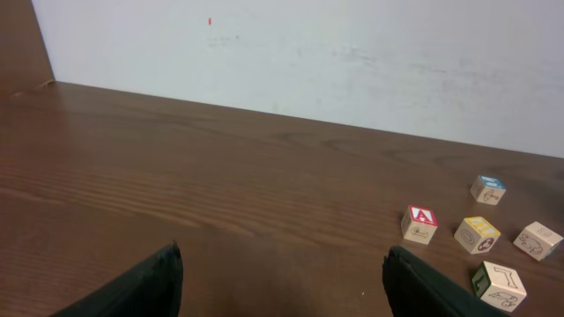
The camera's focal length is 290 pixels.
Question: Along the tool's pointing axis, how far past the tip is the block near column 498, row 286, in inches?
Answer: 4.5

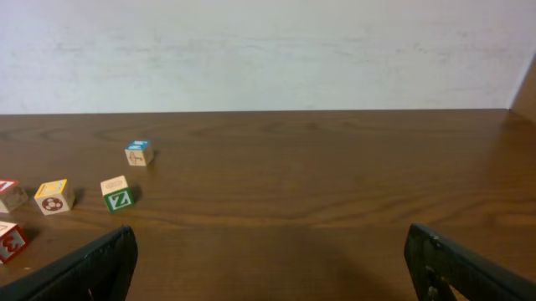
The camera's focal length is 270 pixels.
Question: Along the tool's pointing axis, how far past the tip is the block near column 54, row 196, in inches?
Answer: 8.1

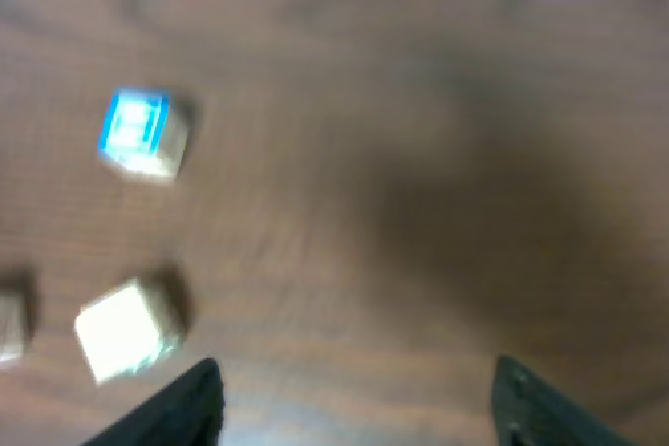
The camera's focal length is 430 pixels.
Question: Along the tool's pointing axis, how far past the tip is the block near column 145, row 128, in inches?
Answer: 5.8

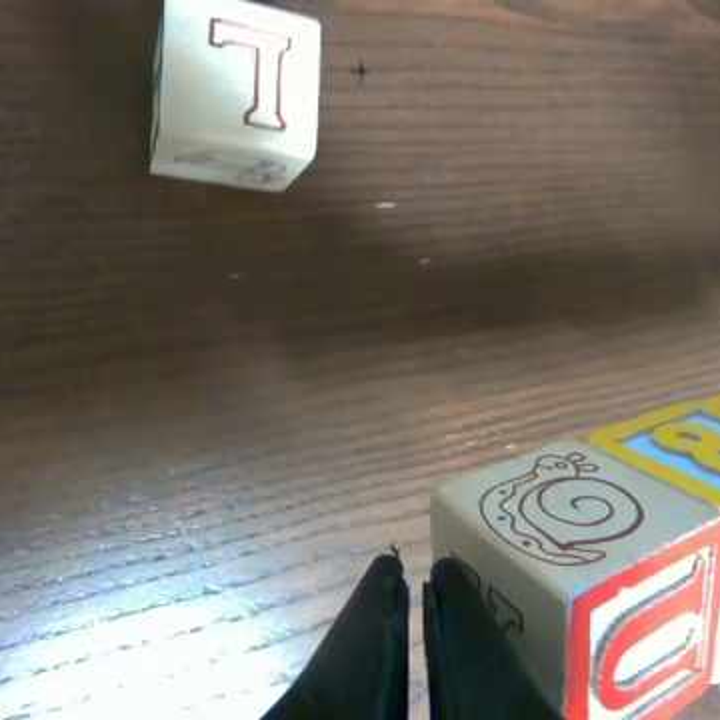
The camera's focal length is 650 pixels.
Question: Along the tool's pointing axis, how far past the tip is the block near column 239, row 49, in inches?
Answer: 2.7

